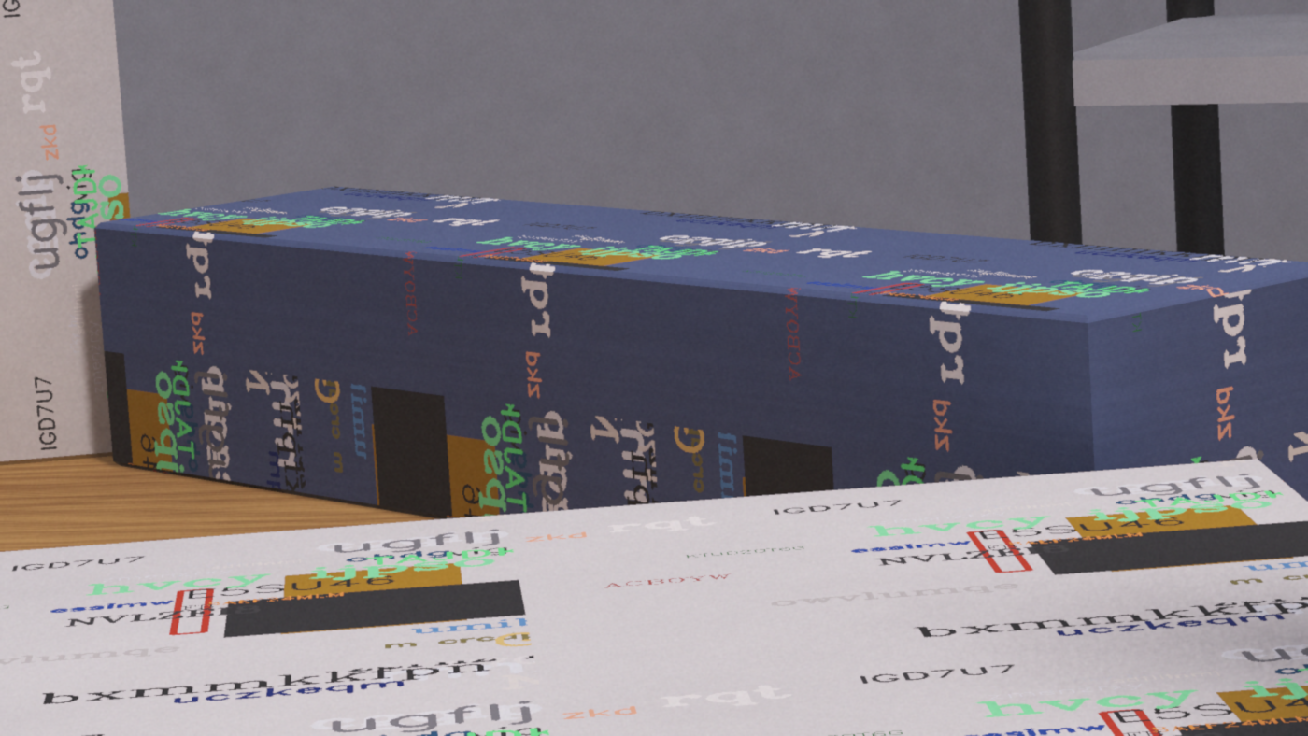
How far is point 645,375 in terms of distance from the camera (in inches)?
23.24

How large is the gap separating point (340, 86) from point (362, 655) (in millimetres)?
3472

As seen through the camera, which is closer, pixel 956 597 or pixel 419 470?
pixel 956 597

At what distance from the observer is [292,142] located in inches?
153.28

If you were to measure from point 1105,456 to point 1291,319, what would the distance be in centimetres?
3.6

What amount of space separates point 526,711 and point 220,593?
0.241 feet

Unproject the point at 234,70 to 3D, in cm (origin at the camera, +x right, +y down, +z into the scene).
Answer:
(-36.7, -26.0, 386.7)

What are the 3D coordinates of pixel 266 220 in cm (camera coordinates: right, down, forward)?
(-5.9, -2.2, 67.3)

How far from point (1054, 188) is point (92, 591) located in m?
1.271

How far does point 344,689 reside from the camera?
435 millimetres

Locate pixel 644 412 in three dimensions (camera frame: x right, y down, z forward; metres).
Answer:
(-0.001, 0.006, 0.591)

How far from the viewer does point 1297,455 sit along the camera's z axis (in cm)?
55.4

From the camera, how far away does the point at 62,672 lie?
17.72 inches

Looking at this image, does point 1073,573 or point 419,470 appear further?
point 419,470

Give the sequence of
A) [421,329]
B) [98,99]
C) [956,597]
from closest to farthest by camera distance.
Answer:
[956,597] < [421,329] < [98,99]

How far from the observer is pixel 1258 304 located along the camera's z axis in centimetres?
54.7

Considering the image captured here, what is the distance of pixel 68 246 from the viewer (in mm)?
693

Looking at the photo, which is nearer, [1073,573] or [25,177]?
[1073,573]

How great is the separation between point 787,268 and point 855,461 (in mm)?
35

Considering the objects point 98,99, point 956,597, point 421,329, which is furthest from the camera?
point 98,99

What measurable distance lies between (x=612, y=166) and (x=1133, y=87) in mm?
2285

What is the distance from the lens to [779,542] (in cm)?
49.4

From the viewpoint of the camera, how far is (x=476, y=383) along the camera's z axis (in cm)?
61.8
